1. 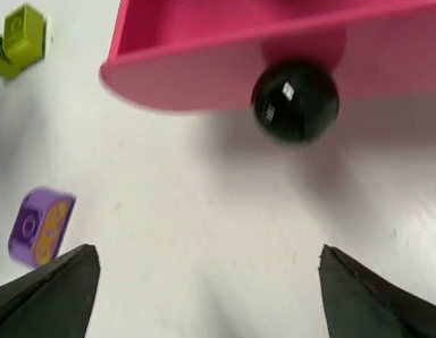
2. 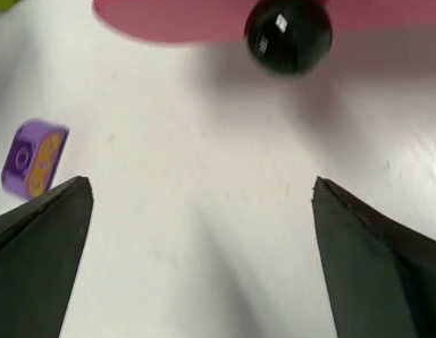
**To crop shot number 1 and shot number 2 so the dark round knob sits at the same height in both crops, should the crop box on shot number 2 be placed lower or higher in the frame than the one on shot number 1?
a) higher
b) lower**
a) higher

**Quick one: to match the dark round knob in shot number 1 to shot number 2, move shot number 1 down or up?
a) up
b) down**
a) up

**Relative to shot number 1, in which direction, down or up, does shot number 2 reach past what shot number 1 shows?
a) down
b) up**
a) down

